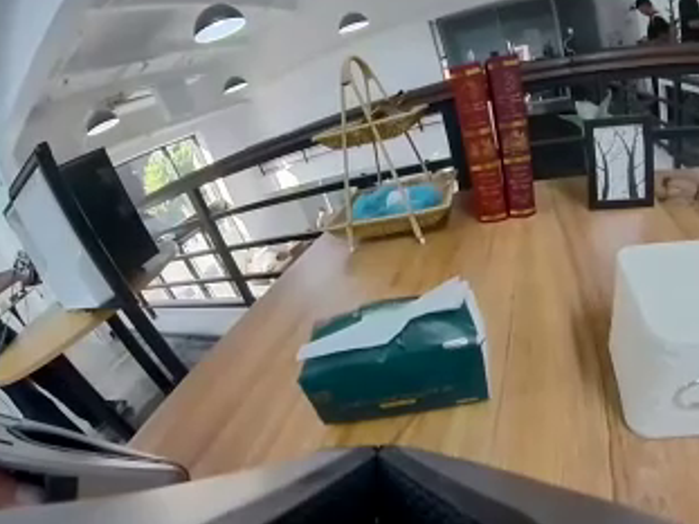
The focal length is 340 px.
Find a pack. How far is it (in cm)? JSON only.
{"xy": [394, 354], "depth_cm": 26.7}
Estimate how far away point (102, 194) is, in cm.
95.1
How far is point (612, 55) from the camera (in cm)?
68.9
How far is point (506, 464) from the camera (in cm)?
23.9
